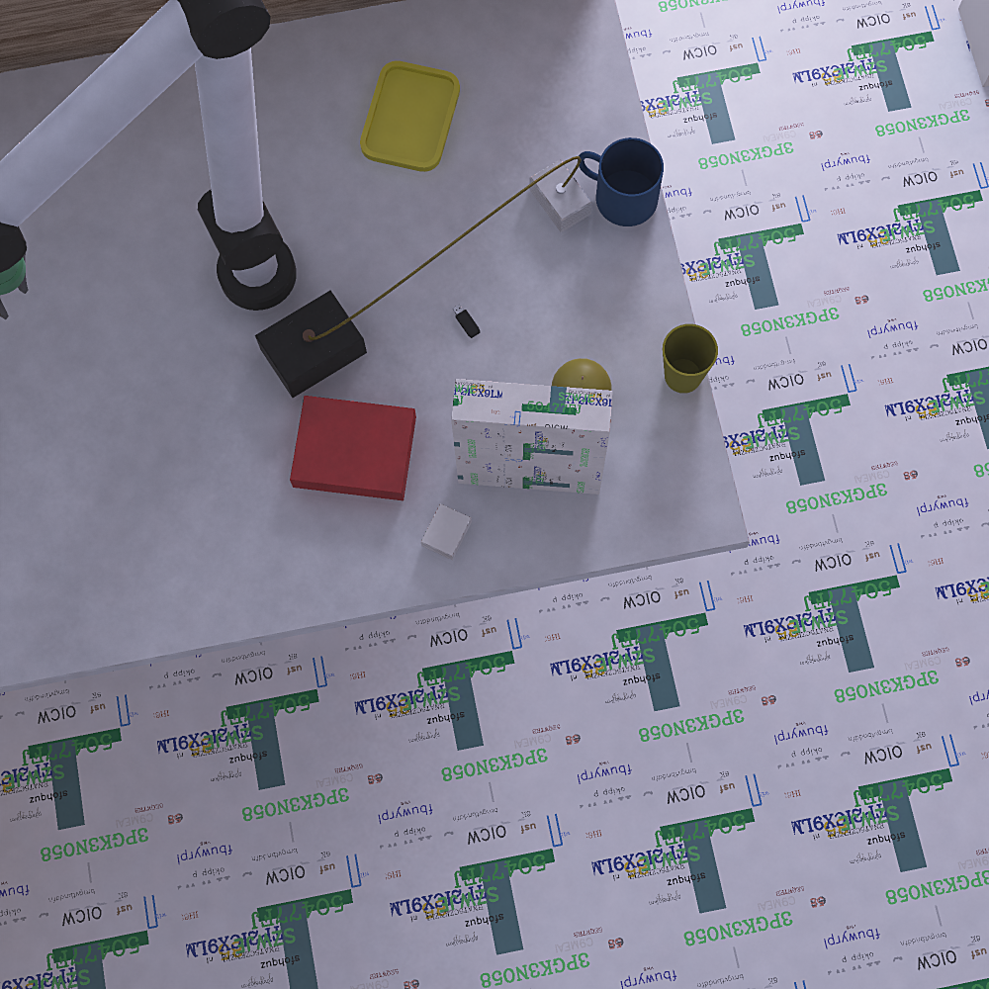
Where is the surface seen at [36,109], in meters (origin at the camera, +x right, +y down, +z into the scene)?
(-0.686, -0.577, 2.557)

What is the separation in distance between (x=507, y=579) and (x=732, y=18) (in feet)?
5.717

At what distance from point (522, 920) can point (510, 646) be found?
0.502 m

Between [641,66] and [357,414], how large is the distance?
4.942 ft

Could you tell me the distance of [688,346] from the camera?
2.393 metres

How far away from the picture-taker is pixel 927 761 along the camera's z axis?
10.341 feet

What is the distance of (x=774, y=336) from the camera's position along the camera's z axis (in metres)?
3.391

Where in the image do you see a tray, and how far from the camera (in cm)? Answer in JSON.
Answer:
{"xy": [409, 116], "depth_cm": 254.3}

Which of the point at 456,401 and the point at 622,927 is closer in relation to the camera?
the point at 456,401

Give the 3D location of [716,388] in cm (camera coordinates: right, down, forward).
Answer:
(43.7, -20.9, 336.2)

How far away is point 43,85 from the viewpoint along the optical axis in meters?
2.568

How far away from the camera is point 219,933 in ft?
10.106

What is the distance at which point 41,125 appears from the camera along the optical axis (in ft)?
6.226

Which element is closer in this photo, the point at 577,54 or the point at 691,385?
the point at 691,385

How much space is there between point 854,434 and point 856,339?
0.652ft

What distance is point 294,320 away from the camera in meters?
2.393

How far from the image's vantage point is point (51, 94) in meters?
2.564
